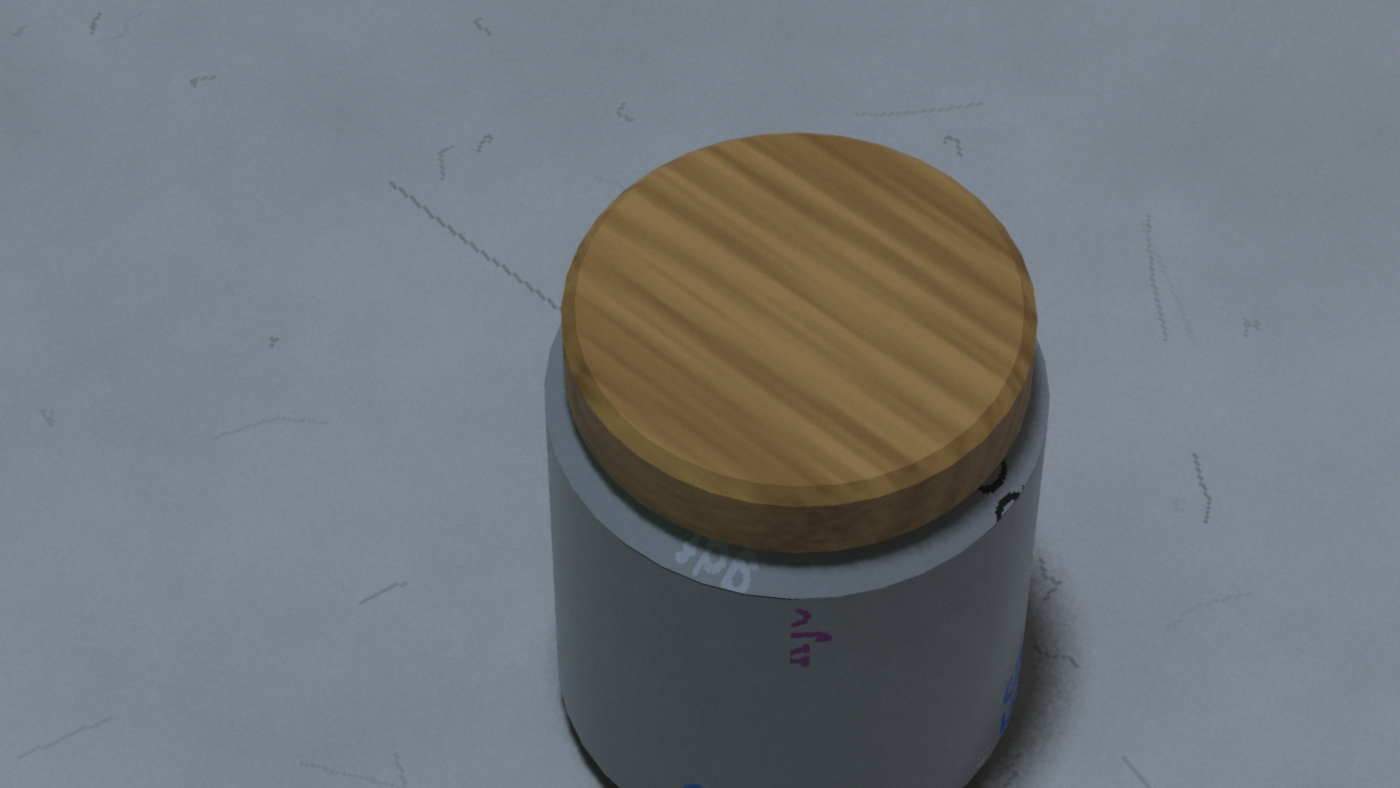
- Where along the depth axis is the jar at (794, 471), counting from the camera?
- about 56.4cm
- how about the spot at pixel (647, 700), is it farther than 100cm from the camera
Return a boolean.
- false
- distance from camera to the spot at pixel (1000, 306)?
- about 58.1cm
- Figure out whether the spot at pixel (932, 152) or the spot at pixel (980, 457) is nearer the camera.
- the spot at pixel (980, 457)
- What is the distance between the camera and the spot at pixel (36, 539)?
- about 67.3cm
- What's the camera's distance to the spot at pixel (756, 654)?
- about 58.7cm
